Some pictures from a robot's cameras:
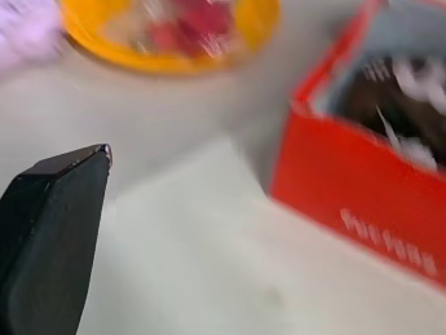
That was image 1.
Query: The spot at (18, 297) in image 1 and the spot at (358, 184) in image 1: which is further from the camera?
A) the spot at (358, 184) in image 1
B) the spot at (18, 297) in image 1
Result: A) the spot at (358, 184) in image 1
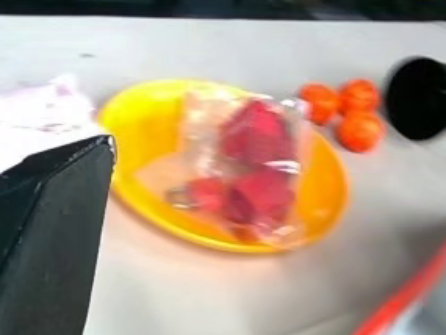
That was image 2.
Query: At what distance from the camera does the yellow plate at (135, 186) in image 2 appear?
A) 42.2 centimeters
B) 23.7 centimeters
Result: A) 42.2 centimeters
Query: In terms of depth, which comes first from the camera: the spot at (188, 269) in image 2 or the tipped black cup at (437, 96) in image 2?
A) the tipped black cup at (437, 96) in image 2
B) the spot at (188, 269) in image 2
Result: B) the spot at (188, 269) in image 2
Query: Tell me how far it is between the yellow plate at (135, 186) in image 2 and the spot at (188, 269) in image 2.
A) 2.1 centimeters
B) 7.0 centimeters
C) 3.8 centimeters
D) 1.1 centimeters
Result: B) 7.0 centimeters
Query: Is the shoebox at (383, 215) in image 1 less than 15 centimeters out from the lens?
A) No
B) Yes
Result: A) No
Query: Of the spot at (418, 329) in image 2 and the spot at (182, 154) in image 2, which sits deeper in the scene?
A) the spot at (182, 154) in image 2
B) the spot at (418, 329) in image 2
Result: A) the spot at (182, 154) in image 2
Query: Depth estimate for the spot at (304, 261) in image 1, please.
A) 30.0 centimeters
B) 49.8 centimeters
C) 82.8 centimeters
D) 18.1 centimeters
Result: A) 30.0 centimeters
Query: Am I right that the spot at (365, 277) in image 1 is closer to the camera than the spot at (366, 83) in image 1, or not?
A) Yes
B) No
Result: A) Yes
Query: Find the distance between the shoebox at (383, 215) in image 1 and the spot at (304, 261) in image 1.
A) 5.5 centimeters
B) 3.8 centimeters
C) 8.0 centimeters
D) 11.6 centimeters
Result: A) 5.5 centimeters
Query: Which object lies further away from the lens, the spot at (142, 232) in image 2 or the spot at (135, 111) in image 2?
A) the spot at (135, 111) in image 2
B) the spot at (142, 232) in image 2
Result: A) the spot at (135, 111) in image 2
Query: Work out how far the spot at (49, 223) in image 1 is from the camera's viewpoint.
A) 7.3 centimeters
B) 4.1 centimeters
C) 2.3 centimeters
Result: A) 7.3 centimeters
